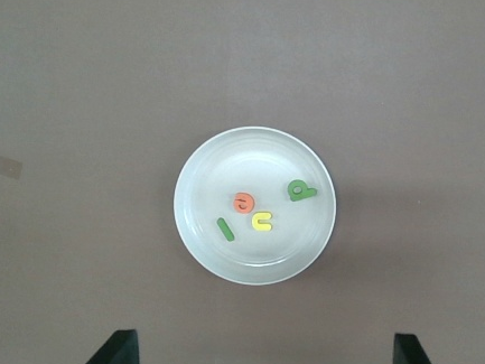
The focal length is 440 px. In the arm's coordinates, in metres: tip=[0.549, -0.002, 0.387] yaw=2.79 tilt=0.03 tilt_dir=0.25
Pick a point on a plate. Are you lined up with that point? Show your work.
Plate: at (254, 194)
Going straight down, the gripper lands at: (295, 190)
Gap right in the picture ≈ -0.051 m
Gap up in the picture ≈ -0.005 m
Picture right, in the arm's axes = (cos(yaw), sin(yaw)) = (cos(2.79), sin(2.79)) = (-0.939, 0.344)
Picture up, in the arm's axes = (-sin(yaw), cos(yaw)) = (-0.344, -0.939)
Move = gap right * picture right + gap up * picture up = -0.051 * (-0.939, 0.344) + (-0.005) * (-0.344, -0.939) = (0.050, -0.013) m
New position = tip + move = (0.549, -0.002) + (0.050, -0.013) = (0.599, -0.015) m
Length of the move = sqrt(0.050^2 + (-0.013)^2) = 0.052 m
Lined up (within 0.02 m)? 0.052 >= 0.02, so no
